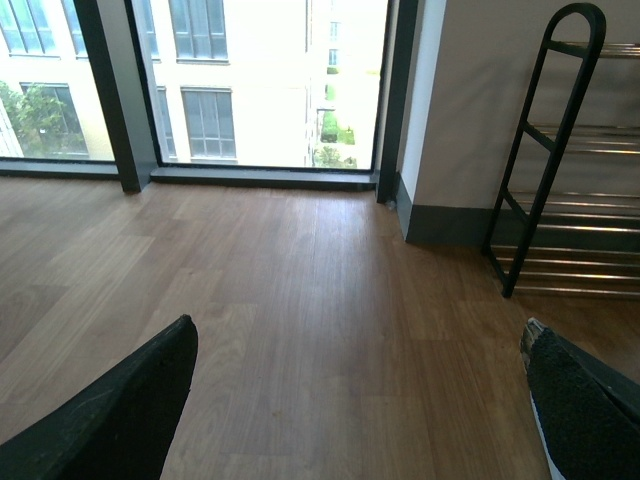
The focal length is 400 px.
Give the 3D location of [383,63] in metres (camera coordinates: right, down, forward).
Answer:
(0.210, -0.601, 1.312)

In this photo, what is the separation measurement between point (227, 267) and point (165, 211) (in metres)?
0.391

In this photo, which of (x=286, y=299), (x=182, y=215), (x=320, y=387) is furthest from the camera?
(x=182, y=215)

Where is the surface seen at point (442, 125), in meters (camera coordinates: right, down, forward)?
(0.280, -0.274, 0.909)

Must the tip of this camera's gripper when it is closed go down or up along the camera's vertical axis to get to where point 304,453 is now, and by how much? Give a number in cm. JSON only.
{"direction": "down", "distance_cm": 28.0}

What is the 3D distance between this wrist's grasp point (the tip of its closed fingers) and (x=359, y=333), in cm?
69.7

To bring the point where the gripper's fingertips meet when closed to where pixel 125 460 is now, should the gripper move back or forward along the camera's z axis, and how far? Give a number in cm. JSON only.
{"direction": "back", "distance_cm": 3.1}

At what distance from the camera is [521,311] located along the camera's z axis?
0.844 m

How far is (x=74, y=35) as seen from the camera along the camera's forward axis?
1.332 meters

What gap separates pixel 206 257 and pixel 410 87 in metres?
0.736

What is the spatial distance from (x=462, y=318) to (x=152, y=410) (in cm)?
82.0

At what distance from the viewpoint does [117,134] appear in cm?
131.7

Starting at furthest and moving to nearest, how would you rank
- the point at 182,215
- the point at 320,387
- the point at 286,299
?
the point at 182,215 → the point at 286,299 → the point at 320,387

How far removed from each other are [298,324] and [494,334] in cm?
38.7

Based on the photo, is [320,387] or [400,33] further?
[400,33]

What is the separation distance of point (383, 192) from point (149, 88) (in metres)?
0.885

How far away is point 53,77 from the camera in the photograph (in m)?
1.409

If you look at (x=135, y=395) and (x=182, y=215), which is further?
(x=182, y=215)

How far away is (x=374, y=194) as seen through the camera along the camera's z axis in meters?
1.351

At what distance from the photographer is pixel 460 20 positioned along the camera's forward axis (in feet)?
2.538

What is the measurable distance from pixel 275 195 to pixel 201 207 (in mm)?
242

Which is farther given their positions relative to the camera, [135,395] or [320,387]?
[320,387]

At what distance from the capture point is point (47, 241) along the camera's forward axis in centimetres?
106.4

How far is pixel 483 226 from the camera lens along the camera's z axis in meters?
1.056

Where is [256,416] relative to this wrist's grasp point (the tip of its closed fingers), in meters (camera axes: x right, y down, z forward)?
(-0.108, 0.247, 0.523)

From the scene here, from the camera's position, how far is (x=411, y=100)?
1.127 metres

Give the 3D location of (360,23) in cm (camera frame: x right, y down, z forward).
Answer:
(13.3, -72.7, 129.9)
